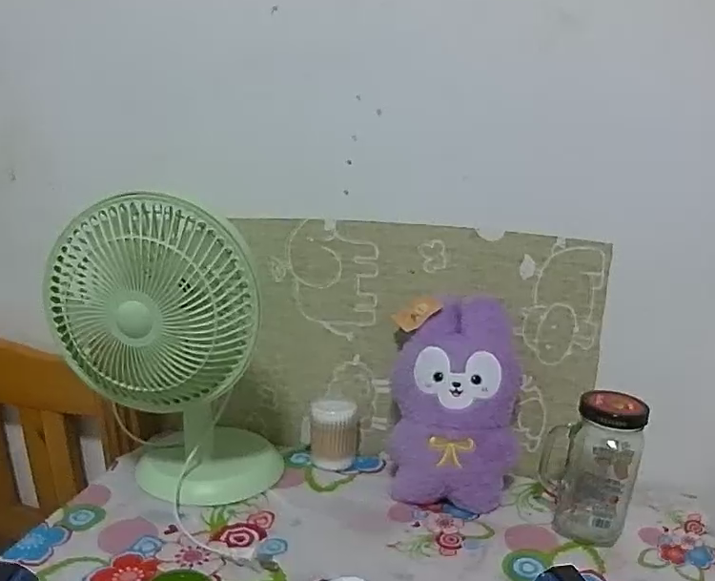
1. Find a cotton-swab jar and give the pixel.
333,432
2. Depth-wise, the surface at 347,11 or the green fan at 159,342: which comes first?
The green fan at 159,342.
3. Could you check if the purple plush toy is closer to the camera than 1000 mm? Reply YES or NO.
YES.
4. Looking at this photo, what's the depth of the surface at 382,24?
624 mm.
